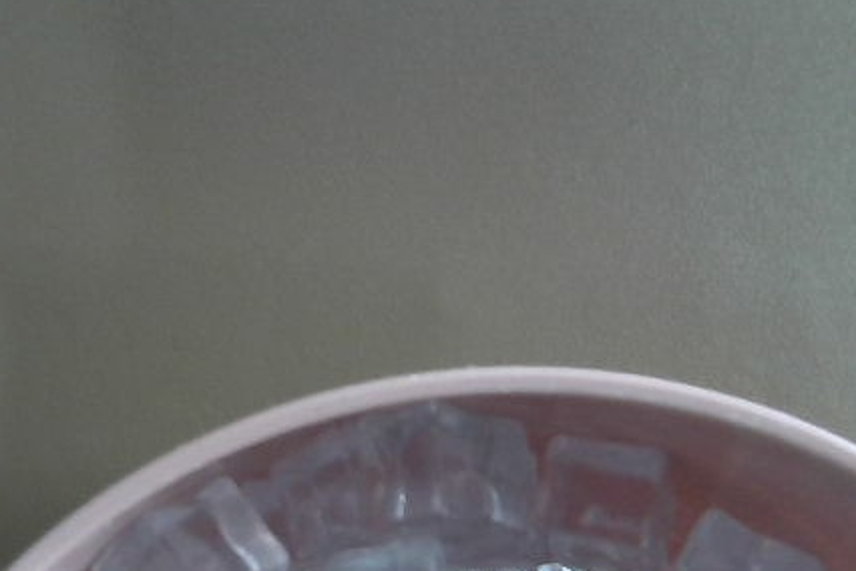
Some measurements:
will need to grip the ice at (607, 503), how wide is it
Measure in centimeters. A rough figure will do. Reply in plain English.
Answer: From the image, the width of the ice at (607, 503) is estimated at 3 centimetres.
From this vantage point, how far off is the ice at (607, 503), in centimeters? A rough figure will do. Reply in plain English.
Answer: The distance between the lens and the ice at (607, 503) is 18 centimetres.
